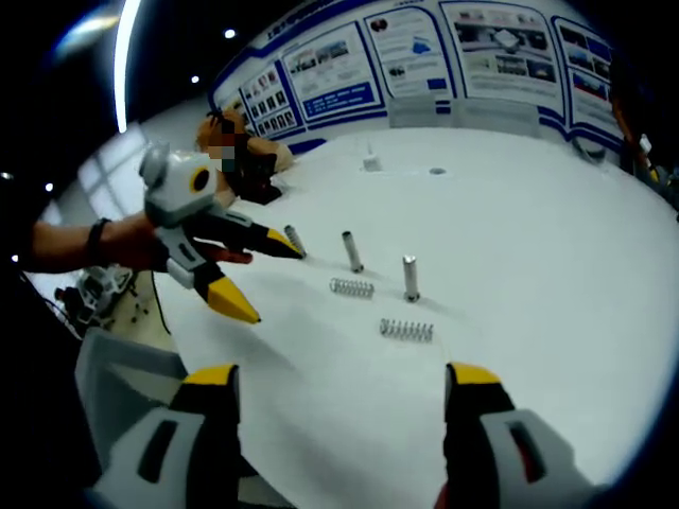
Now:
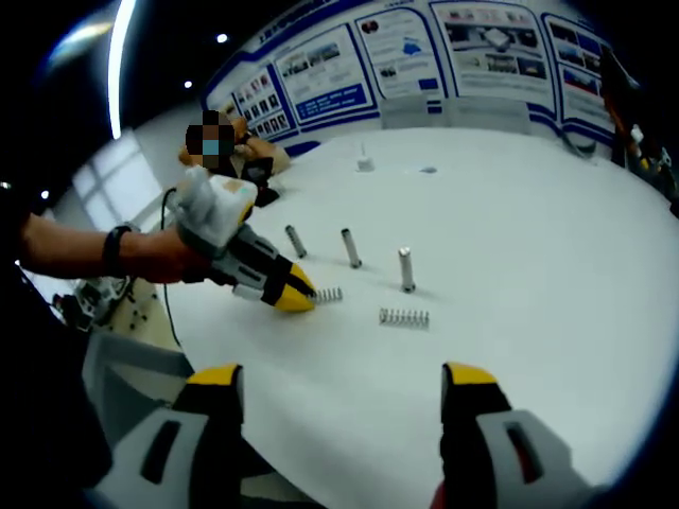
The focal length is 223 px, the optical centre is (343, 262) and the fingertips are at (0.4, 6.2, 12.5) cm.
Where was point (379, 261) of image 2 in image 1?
[381, 267]
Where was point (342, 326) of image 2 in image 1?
[341, 333]
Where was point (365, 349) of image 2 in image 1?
[364, 360]
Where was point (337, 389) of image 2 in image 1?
[336, 397]
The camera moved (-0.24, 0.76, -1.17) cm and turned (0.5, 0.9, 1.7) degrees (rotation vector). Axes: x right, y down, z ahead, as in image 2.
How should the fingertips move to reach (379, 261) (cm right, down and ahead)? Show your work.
Same point in image 1: (381, 267)
Lens distortion: small
Corrected for the turn = (381, 267) rotated by (-0.5, -0.9, -1.7) degrees = (378, 268)
Disparity in y = 268 - 261 = 7 px, too small to triangulate
Estimated depth ≈ 30.0 cm
Right of the camera = (x - centre x) * depth / focal length = (379 - 343) * 30.0 / 223 = 4.8 cm
Down from the camera = (y - centre y) * depth / focal length = (261 - 262) * 30.0 / 223 = -0.1 cm
From the fingertips = (right, down, depth) - fingertips = (4.8, -0.1, 30.0) - (0.4, 6.2, 12.5) = (4.4, -6.3, 17.5) cm
Between the fingers? no
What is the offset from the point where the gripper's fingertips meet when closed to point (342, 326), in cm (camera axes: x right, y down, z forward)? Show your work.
Same point in image 1: (341, 333)
Lens distortion: small
Corrected for the turn = (341, 333) rotated by (-0.5, -0.9, -1.7) degrees = (340, 335)
Disparity in y = 335 - 326 = 9 px, too small to triangulate
Estimated depth ≈ 24.0 cm
Right of the camera = (x - centre x) * depth / focal length = (342 - 343) * 24.0 / 223 = -0.1 cm
Down from the camera = (y - centre y) * depth / focal length = (326 - 262) * 24.0 / 223 = 6.9 cm
From the fingertips = (right, down, depth) - fingertips = (-0.1, 6.9, 24.0) - (0.4, 6.2, 12.5) = (-0.5, 0.7, 11.5) cm
Between the fingers? no
